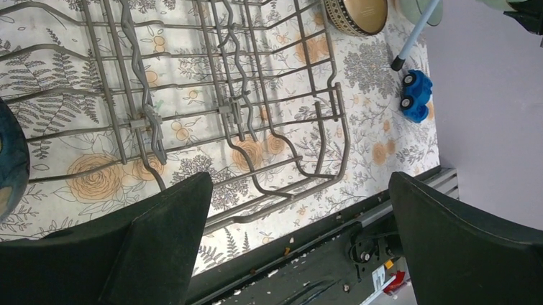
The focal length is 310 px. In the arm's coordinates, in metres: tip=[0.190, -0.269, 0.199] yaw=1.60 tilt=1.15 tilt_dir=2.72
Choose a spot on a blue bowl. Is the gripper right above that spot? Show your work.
Blue bowl: pixel (14, 145)
Where the gripper would land: (161, 169)
Error right in the picture ≈ -0.103 m
Error up in the picture ≈ 0.015 m
Picture right, in the arm's axes = (cos(yaw), sin(yaw)) = (cos(1.60), sin(1.60)) = (-0.029, 1.000)
Picture up, in the arm's axes = (-sin(yaw), cos(yaw)) = (-1.000, -0.029)
Move = error right * picture right + error up * picture up = -0.103 * (-0.029, 1.000) + 0.015 * (-1.000, -0.029) = (-0.012, -0.103) m
New position = tip + move = (0.190, -0.269) + (-0.012, -0.103) = (0.178, -0.372) m
Length of the move = sqrt((-0.012)^2 + (-0.103)^2) = 0.104 m
Lined up (within 0.02 m)? 0.104 >= 0.02, so no
